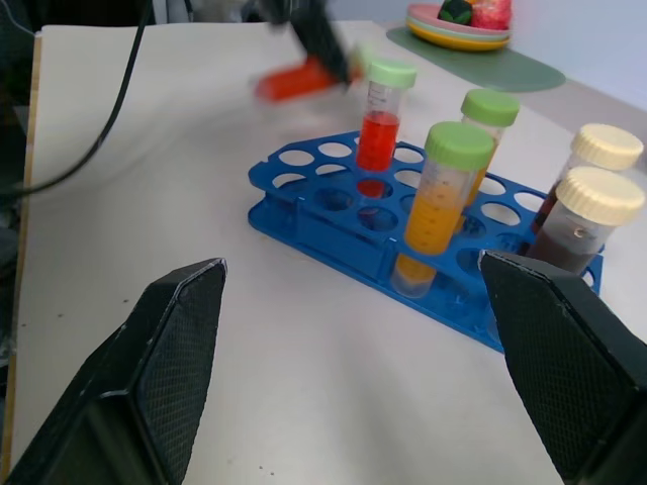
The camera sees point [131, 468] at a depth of 6 centimetres.
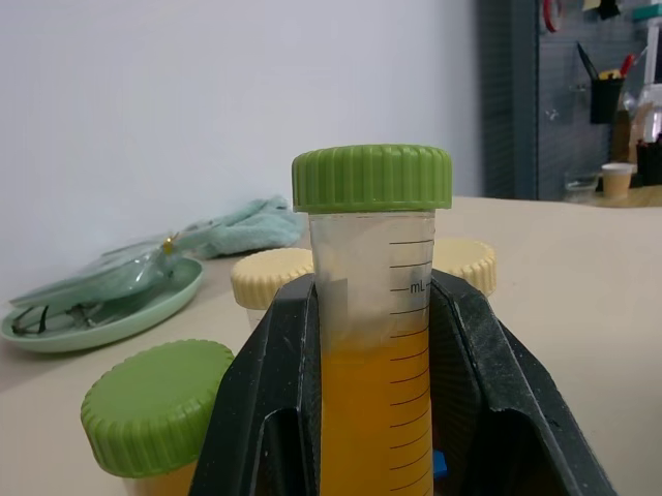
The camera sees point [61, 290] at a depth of 38 centimetres.
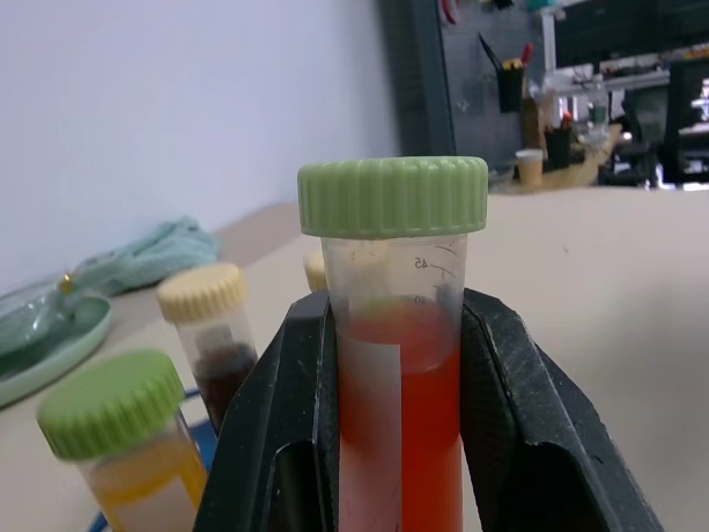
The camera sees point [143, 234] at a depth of 64 centimetres.
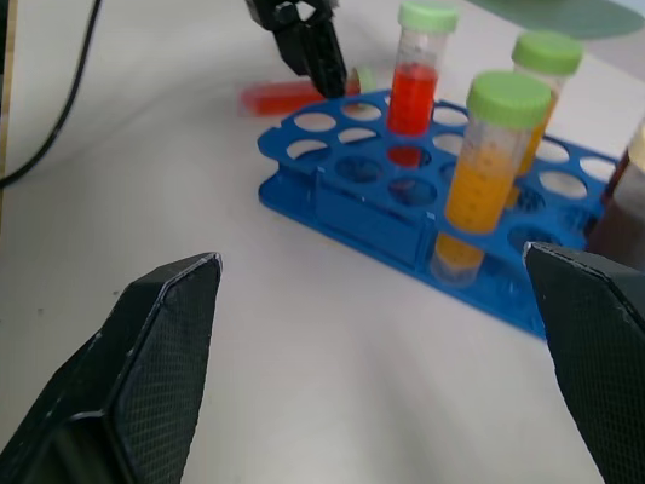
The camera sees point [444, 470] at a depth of 20 centimetres.
